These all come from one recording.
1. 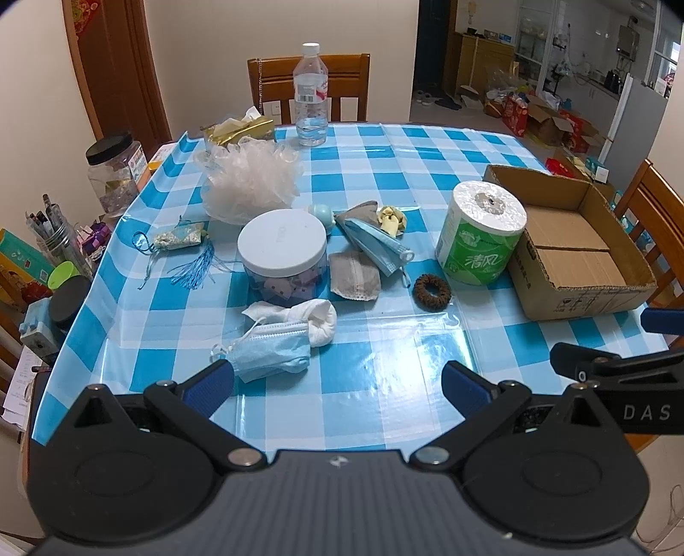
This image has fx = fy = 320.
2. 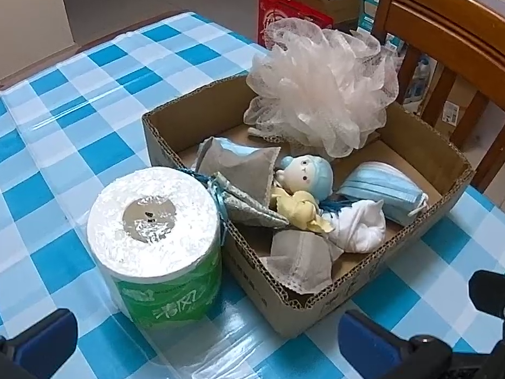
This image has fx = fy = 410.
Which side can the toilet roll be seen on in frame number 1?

right

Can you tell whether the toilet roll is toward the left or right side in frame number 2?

left

